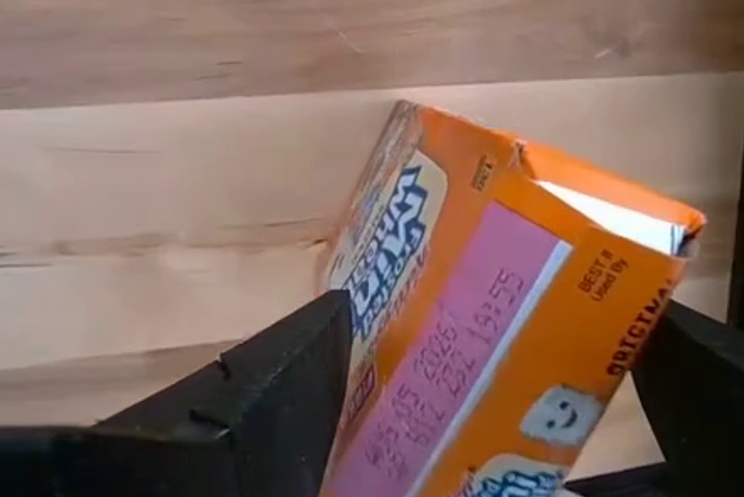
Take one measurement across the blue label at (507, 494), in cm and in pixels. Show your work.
Actual size ≈ 1.3 cm
Opposite edges: (475, 494), (552, 494)
Size in pixels = 552 − 475 = 77 px
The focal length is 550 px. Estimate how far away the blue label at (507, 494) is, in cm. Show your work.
Depth = focal length × actual size / size in pixels = 550 × 1.3 / 77 = 9.3 cm
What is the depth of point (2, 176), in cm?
17.5
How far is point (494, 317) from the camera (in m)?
0.086
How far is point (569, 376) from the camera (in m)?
0.085
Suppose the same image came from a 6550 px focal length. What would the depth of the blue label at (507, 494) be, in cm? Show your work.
Depth = focal length × actual size / size in pixels = 6550 × 1.3 / 77 = 110.6 cm
